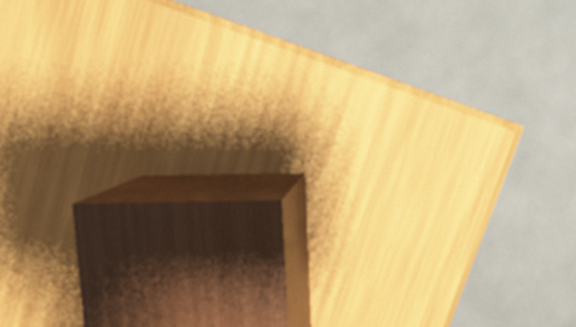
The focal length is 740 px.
Measured from the camera, the point at column 403, row 222 is 7.4 in away.
The block at column 195, row 286 and the point at column 66, row 232 are 2.4 in apart.
The distance from the camera to the block at column 195, row 286 comes out to 6.1 in.
The point at column 367, row 243 has a depth from the camera of 7.5 in.
The nearer to the camera, of the point at column 66, row 232 and the point at column 112, row 240, is the point at column 112, row 240.
distance from the point at column 403, row 222 to the point at column 554, row 115 is roughly 25.6 in
From the lens, the point at column 554, row 115 is about 30.7 in away.
Along the camera's viewing axis, the point at column 101, row 296 is 6.2 in out.
